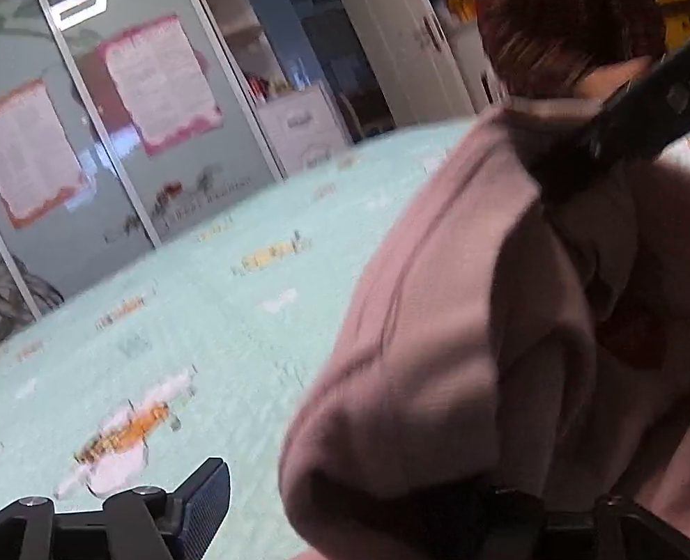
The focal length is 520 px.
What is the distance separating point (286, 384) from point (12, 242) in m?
2.249

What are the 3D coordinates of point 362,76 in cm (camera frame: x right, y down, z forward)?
(18.3, -195.0, 470.4)

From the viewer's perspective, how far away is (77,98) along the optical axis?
2097 mm

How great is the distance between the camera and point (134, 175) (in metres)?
2.259

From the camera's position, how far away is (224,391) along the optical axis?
17.05 inches

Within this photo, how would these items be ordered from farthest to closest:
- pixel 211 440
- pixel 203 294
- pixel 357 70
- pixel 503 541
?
pixel 357 70 → pixel 203 294 → pixel 211 440 → pixel 503 541

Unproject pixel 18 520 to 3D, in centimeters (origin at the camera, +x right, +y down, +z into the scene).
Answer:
(-6.2, 4.4, 7.7)

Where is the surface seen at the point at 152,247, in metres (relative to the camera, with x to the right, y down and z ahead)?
(-0.907, -0.169, 2.350)

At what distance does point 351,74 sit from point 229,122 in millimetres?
2656

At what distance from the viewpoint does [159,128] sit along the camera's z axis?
2.278 metres

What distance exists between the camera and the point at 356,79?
15.442 feet

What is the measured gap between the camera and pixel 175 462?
1.153 feet

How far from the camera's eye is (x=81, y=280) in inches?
87.62

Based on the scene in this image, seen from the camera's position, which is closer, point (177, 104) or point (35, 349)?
point (35, 349)

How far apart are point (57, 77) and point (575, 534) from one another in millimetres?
2605

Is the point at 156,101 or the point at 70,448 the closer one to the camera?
the point at 70,448

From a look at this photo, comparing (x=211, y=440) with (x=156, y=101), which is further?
(x=156, y=101)

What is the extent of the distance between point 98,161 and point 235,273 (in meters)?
1.765

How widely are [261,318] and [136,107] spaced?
6.760 ft

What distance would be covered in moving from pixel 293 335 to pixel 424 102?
286.4cm

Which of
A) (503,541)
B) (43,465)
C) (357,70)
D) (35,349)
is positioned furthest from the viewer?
(357,70)

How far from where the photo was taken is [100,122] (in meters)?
2.158

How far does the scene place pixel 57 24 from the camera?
1986mm
